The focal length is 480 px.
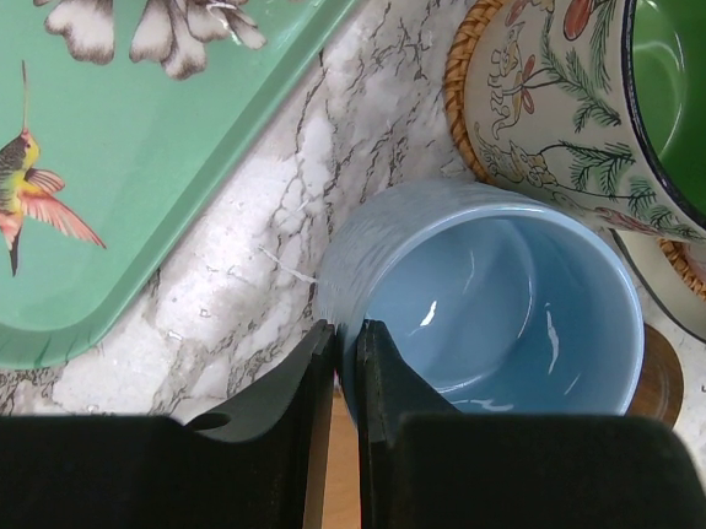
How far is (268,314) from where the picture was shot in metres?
0.223

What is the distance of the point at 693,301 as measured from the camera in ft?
0.617

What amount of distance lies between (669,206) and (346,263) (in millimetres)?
98

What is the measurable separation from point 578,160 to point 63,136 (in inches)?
7.59

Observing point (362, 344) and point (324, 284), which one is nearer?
point (362, 344)

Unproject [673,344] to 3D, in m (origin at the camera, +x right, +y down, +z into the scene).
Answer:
(0.168, 0.042, 0.243)

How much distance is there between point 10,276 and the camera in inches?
8.14

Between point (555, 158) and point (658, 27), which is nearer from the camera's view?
point (555, 158)

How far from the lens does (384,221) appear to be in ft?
0.533

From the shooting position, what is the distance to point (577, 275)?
6.30 inches

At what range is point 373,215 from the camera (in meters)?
0.184

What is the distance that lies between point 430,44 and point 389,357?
154 mm

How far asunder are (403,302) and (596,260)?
89 millimetres

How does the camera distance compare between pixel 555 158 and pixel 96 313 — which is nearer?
pixel 555 158

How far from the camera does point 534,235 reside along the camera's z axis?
0.185 m

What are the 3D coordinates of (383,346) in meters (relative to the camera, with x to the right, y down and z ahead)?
(0.008, 0.020, 0.116)

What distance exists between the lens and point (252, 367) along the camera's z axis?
0.745 feet

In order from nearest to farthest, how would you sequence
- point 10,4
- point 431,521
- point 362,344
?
point 431,521 < point 362,344 < point 10,4

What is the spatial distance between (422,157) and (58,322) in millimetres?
175

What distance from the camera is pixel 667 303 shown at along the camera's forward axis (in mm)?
192

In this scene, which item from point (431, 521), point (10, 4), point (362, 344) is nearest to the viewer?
point (431, 521)

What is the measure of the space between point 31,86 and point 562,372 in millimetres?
231

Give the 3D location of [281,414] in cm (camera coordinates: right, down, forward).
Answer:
(-1.1, 2.4, 7.7)
